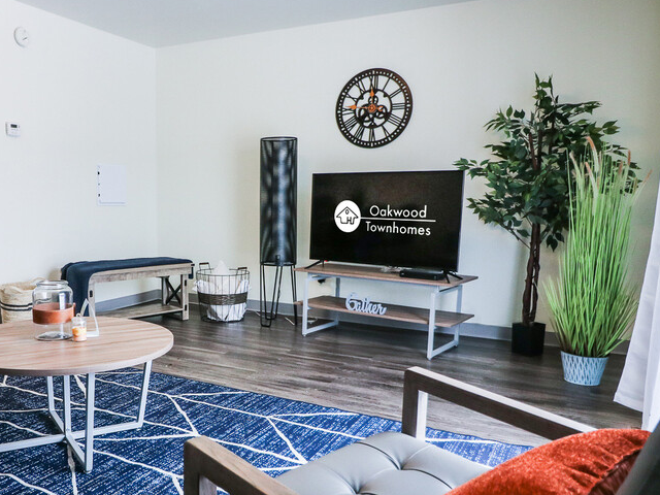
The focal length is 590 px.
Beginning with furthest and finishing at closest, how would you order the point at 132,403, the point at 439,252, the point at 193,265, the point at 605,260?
the point at 193,265 > the point at 439,252 > the point at 605,260 > the point at 132,403

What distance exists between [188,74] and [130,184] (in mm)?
1172

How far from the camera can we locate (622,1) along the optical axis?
14.2 ft

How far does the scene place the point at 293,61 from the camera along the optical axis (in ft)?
17.1

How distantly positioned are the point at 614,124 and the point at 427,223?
1.22 metres

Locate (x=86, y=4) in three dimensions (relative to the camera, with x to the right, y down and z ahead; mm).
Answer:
(-1846, -1824, 4324)

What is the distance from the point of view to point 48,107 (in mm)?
4503

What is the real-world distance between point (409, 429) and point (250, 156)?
159 inches

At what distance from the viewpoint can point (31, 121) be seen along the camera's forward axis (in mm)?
4340

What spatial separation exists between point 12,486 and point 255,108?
13.3 feet

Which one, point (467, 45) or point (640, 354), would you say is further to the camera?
point (467, 45)

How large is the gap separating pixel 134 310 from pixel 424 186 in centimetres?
261

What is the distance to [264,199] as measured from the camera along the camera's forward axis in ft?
15.9

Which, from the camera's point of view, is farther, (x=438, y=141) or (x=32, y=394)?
(x=438, y=141)

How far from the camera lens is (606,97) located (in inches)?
171

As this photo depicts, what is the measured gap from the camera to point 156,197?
5827 millimetres

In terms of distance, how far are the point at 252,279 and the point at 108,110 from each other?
201 centimetres

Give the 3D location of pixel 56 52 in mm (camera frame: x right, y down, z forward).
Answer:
(-2211, -1575, 4558)

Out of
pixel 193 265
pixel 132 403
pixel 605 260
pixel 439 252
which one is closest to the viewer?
pixel 132 403

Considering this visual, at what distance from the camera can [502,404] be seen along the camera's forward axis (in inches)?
59.1

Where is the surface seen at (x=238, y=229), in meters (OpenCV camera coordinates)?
(-0.88, -0.16, 5.47)

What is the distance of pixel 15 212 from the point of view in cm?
422
